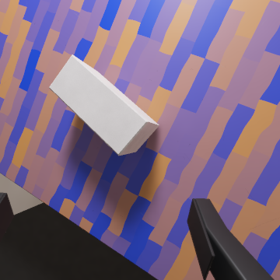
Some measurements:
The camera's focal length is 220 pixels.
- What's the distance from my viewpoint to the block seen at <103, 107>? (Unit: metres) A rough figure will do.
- approx. 0.25 m
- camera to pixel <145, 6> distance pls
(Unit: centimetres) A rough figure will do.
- approx. 32 cm
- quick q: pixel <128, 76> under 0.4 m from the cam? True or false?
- true
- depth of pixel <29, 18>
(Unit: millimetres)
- approx. 362 mm
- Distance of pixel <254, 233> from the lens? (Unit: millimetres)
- approx. 286 mm
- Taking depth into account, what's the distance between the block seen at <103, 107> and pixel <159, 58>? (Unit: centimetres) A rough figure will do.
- approx. 12 cm
